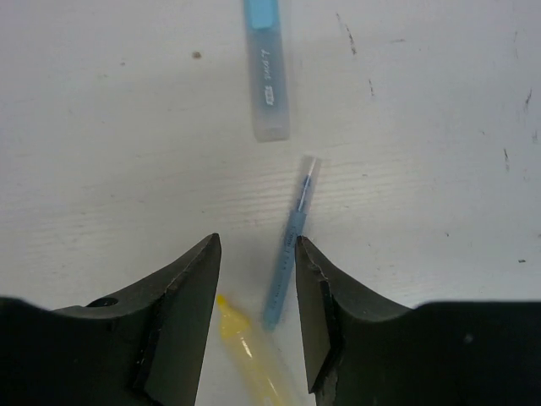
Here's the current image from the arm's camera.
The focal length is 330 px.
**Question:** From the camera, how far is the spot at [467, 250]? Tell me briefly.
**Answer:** 22.3 cm.

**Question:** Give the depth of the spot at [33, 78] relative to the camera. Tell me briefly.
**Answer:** 24.5 cm or so.

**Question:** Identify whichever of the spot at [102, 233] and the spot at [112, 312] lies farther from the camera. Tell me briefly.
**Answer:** Farther: the spot at [102, 233]

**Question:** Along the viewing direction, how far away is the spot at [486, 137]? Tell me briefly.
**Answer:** 22.6 cm from the camera.

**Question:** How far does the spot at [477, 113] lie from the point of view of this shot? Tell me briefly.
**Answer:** I'd say 22.7 cm.

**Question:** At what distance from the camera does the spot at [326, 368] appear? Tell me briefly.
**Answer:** Roughly 7.0 cm.

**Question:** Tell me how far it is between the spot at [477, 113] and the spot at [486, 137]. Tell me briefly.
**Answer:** Looks like 1.8 cm.

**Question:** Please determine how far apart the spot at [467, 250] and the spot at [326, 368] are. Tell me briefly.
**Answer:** Just about 19.5 cm.

